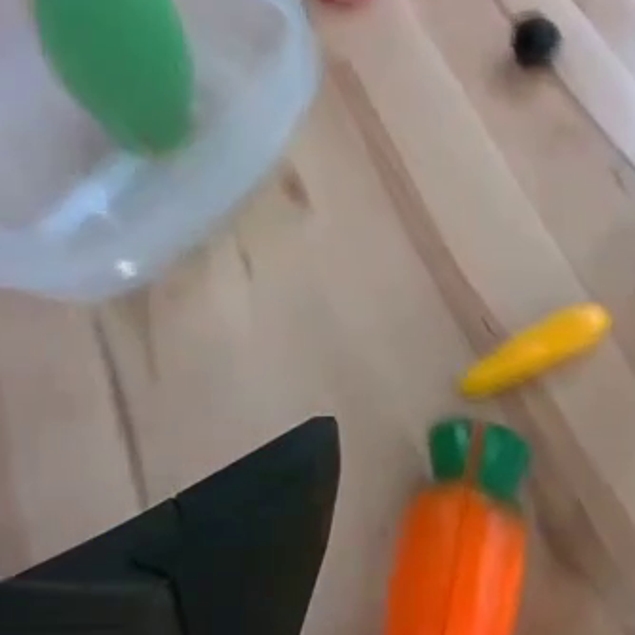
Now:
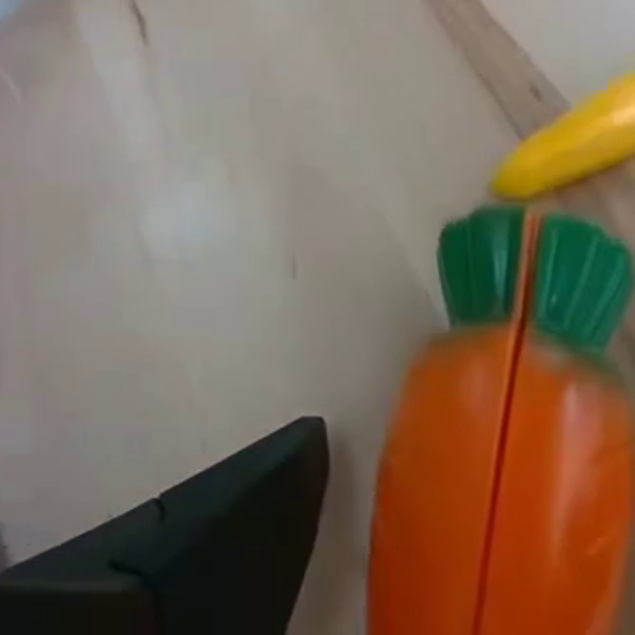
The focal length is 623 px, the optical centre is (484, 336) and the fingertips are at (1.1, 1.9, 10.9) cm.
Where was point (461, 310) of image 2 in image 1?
[438, 472]
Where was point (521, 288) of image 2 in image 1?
[470, 463]
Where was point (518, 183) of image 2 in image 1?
[475, 389]
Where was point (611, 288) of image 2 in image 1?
[518, 464]
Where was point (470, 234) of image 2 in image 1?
[447, 434]
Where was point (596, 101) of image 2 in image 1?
[522, 342]
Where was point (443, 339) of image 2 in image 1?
[429, 486]
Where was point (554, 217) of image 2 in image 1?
[490, 425]
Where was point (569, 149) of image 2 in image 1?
[505, 371]
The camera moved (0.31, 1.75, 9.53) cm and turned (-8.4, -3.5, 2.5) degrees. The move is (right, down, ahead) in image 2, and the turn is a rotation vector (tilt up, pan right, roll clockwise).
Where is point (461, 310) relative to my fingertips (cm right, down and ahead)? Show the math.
In image 1: (438, 472)
Lens distortion: small
Corrected for the turn = (438, 472) rotated by (8.4, 3.5, -2.5) degrees = (481, 379)
Shift in y = 379 − 310 = 69 px
Pixels from centre = 379 − 336 = 43 px
Depth = (focal length × move down − pixels from centre × move ahead) / shift = (623 × 1.75 − 43 × 9.53) / 69 = (1090.25 − 409.79) / 69 = 680.46 / 69 = 9.9 cm
Right of the camera = (x − centre x) × depth / focal length = (461 − 484) × 9.9 / 623 = -0.4 cm
Down from the camera = (y − centre y) × depth / focal length = (310 − 336) × 9.9 / 623 = -0.4 cm
From the fingertips = (right, down, depth) − fingertips = (-0.4, -0.4, 9.9) − (1.1, 1.9, 10.9) = (-1.5, -2.3, -1.0) cm
Is that point where the fingertips would close? no
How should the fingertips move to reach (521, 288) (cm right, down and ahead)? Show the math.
In image 1: (470, 463)
Lens distortion: small
Corrected for the turn = (470, 463) rotated by (8.4, 3.5, -2.5) degrees = (512, 370)
Shift in y = 370 − 288 = 82 px
Pixels from centre = 370 − 336 = 34 px
Depth = (focal length × move down − pixels from centre × move ahead) / shift = (623 × 1.75 − 34 × 9.53) / 82 = (1090.25 − 324.02) / 82 = 766.23 / 82 = 9.3 cm
Right of the camera = (x − centre x) × depth / focal length = (521 − 484) × 9.3 / 623 = 0.6 cm
Down from the camera = (y − centre y) × depth / focal length = (288 − 336) × 9.3 / 623 = -0.7 cm
From the fingertips = (right, down, depth) − fingertips = (0.6, -0.7, 9.3) − (1.1, 1.9, 10.9) = (-0.5, -2.6, -1.6) cm
Is that point where the fingertips would close? no
